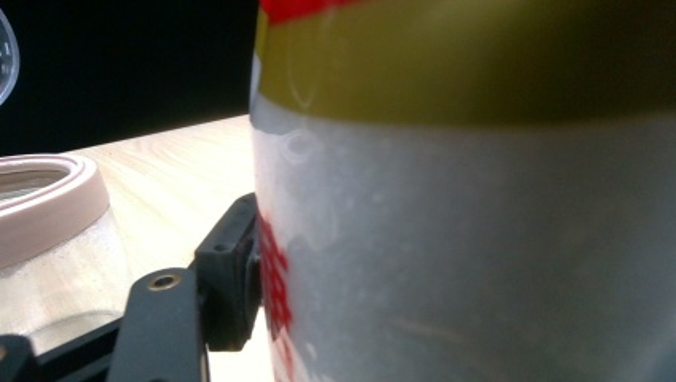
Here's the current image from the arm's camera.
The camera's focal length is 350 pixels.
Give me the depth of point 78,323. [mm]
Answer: 129mm
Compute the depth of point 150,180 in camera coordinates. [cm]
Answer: 37.4cm
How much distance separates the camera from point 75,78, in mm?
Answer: 507mm
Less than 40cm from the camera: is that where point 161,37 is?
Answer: no
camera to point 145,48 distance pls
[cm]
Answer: 54.4cm
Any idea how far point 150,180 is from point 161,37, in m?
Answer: 0.305m
